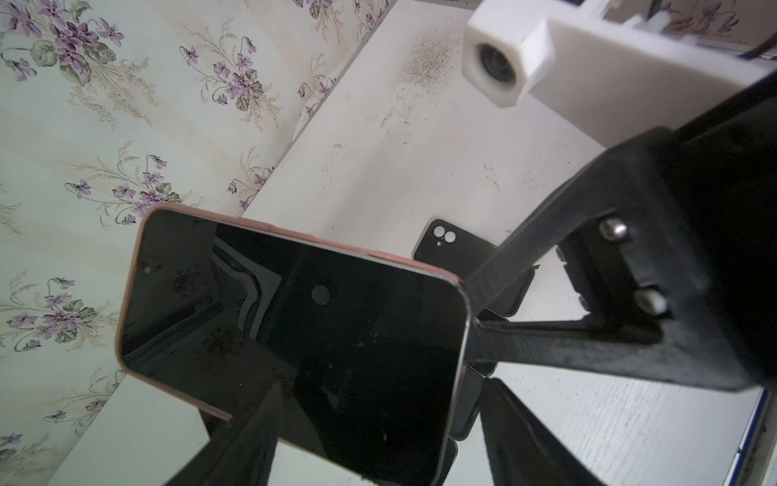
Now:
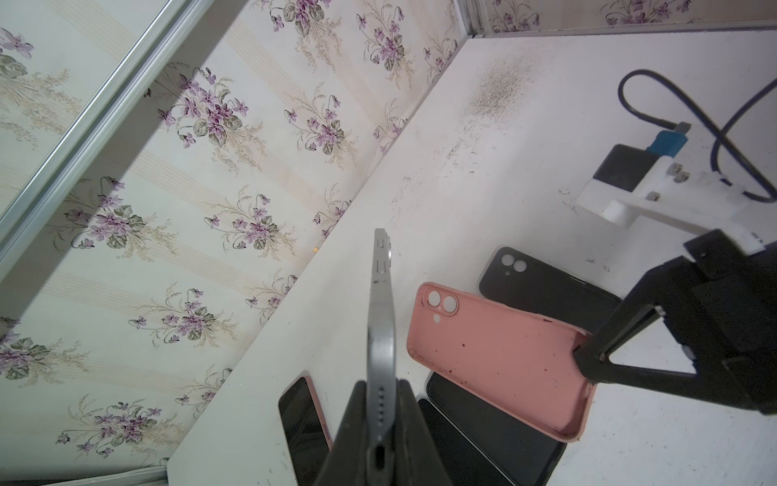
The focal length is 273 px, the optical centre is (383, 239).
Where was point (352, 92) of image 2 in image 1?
[271, 38]
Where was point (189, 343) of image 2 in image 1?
[59, 346]
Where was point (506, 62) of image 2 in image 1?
[437, 30]
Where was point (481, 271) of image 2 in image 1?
[415, 243]
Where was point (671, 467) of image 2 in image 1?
[562, 394]
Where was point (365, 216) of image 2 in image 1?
[291, 186]
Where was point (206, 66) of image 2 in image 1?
out of view
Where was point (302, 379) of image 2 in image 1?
hidden
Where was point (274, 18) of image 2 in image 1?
out of view
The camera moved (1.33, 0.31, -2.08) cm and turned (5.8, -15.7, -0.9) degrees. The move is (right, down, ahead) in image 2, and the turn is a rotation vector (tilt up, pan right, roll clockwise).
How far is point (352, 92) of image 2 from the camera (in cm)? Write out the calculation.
Same point in image 1: (271, 38)
Lens distortion: small, but non-square pixels can throw off triangulation
Depth by eye ≈ 57.2 cm
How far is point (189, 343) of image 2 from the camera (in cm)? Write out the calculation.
Same point in image 1: (59, 346)
Lens distortion: small
With the camera's turn undone = (59, 346) rotated by (-5.8, 15.7, 0.9) degrees = (188, 347)
Parallax in y = 347 - 343 = 4 px, too small to triangulate
Depth by eye ≈ 55.0 cm
